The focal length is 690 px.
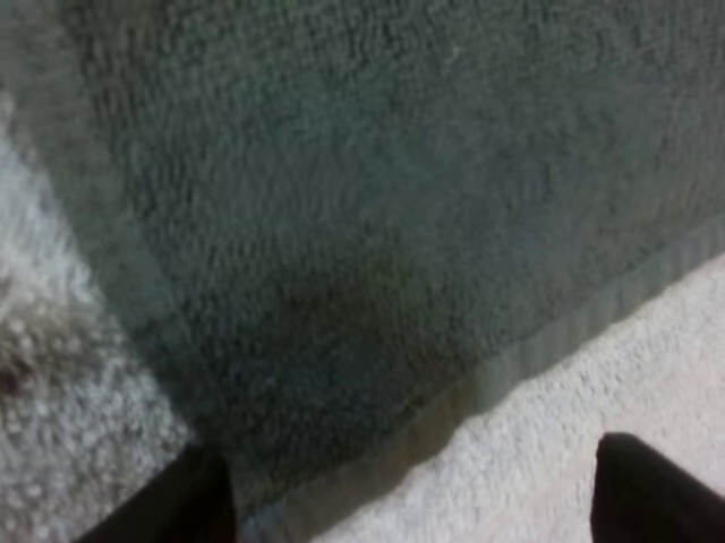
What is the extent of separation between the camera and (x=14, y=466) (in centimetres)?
9.1

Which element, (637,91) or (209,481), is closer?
(209,481)

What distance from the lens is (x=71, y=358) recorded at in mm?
91

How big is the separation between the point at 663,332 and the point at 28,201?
0.150 m

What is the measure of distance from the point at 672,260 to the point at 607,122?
4.8 centimetres

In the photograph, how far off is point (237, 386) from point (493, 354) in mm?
56

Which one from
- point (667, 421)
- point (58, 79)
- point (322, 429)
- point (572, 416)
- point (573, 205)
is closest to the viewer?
point (58, 79)

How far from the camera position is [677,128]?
15.2 cm

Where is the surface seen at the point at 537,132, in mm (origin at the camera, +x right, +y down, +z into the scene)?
(29, -28, 127)

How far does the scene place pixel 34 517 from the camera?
0.311 feet

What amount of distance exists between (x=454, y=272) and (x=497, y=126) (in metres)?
0.027

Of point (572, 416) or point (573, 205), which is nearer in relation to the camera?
point (573, 205)

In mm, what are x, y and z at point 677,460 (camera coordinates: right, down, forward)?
(89, 52, 205)

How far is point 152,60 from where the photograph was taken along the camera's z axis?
8.5 cm

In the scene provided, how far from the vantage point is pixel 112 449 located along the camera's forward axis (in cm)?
9.8

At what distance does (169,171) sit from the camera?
9.0 cm

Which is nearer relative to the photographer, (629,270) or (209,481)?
(209,481)

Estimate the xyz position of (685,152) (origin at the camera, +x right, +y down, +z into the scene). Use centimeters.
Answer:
(7.0, -3.0, 15.7)

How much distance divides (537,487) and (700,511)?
9.1 centimetres

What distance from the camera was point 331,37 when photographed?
9.8cm

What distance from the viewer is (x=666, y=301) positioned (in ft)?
0.567

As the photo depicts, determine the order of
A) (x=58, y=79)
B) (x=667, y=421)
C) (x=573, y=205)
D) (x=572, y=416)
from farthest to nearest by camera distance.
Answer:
(x=667, y=421) → (x=572, y=416) → (x=573, y=205) → (x=58, y=79)
